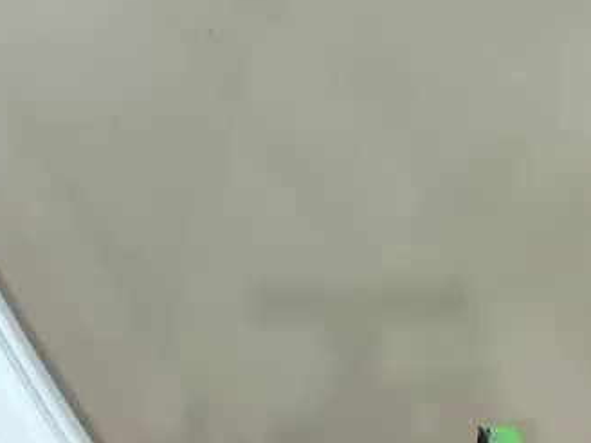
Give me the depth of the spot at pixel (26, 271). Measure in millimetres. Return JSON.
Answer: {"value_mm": 262}
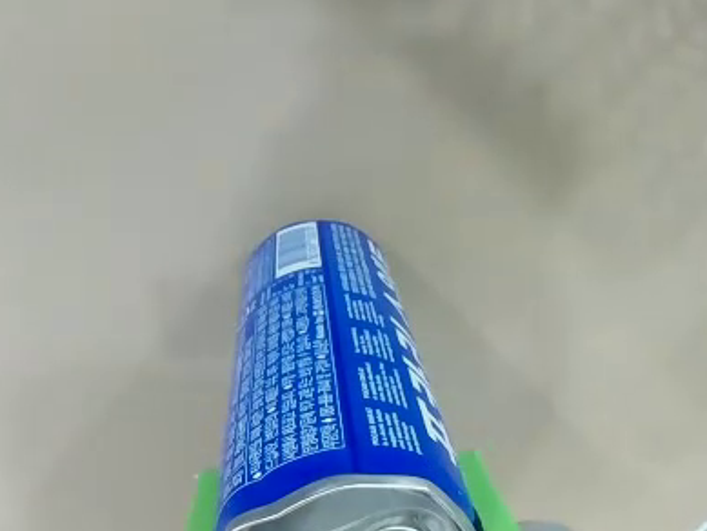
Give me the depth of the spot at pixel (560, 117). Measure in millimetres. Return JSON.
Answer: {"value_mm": 229}
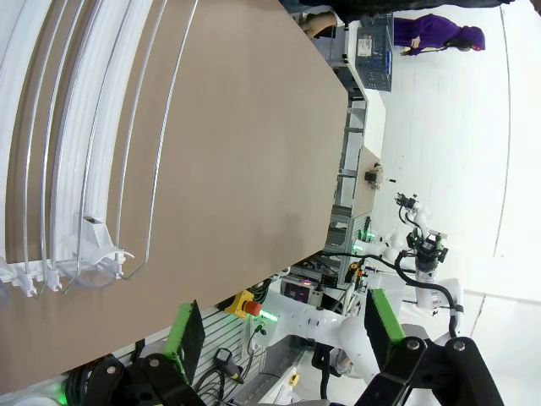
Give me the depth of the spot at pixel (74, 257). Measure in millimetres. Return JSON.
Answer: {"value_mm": 249}
